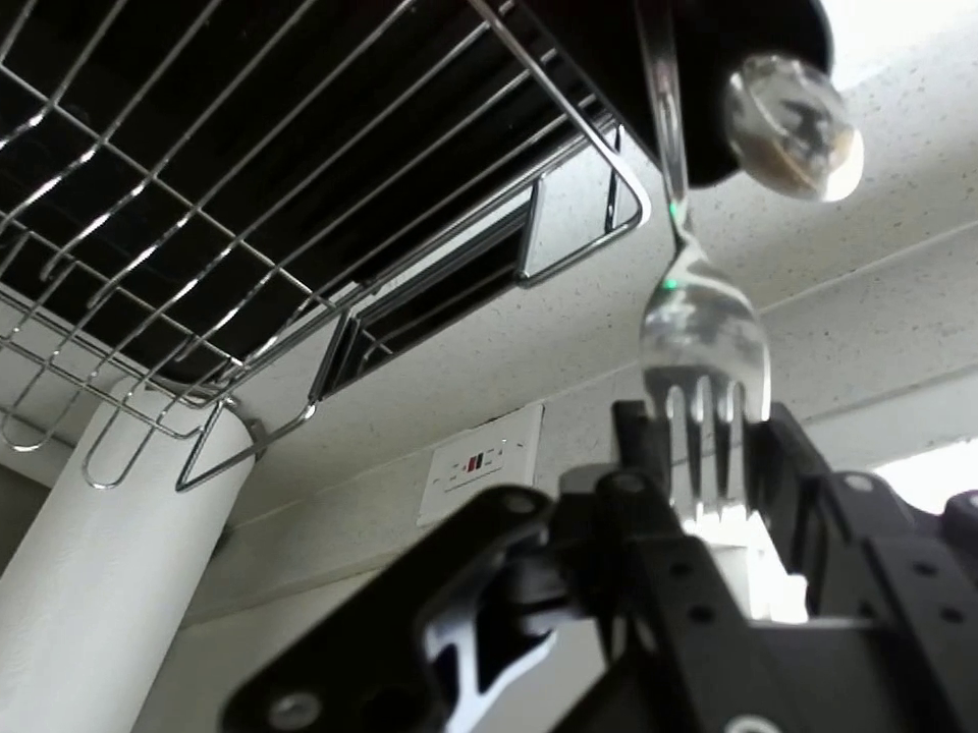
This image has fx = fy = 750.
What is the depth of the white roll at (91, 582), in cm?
55.2
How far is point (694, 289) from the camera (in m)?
0.168
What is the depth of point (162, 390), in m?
0.508
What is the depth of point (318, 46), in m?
0.316
